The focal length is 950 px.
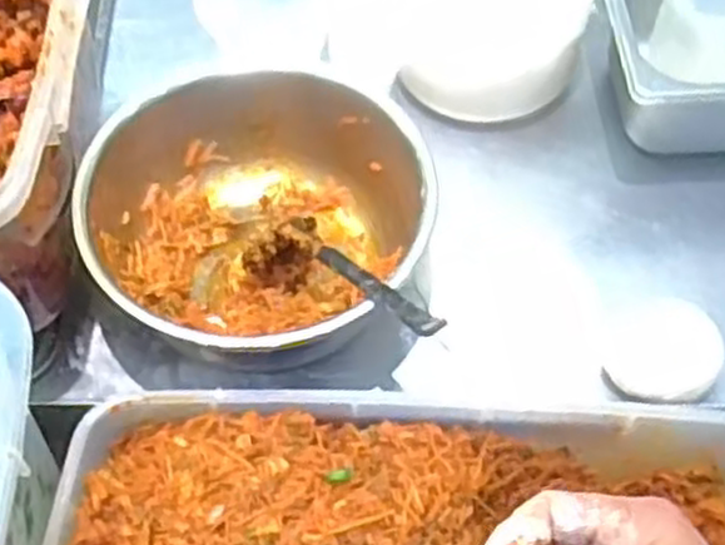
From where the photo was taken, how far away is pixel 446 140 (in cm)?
75.6

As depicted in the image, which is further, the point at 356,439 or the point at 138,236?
the point at 138,236

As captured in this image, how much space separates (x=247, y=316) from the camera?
661 millimetres

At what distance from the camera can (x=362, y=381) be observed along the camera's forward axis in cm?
64.9

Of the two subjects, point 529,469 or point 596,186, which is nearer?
point 529,469

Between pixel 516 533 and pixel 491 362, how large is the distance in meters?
0.28

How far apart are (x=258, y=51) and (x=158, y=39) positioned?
4.18 inches

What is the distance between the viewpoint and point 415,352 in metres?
0.66

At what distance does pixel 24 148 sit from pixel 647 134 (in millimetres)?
453

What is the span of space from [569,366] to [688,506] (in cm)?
11.6

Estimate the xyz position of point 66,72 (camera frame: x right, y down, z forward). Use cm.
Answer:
(-17.6, -11.8, 56.9)

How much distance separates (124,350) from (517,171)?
326mm

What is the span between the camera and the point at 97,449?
22.38 inches

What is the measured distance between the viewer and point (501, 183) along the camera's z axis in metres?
0.74

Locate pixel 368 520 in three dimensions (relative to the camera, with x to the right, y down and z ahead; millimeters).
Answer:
(3, 141, 530)

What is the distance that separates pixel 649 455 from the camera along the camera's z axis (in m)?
0.60

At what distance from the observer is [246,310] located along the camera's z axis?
668 millimetres

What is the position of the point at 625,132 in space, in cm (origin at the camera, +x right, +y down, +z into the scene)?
(20.0, -10.5, 76.2)

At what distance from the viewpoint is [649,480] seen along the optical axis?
0.61 meters

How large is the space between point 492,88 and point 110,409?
0.38 metres
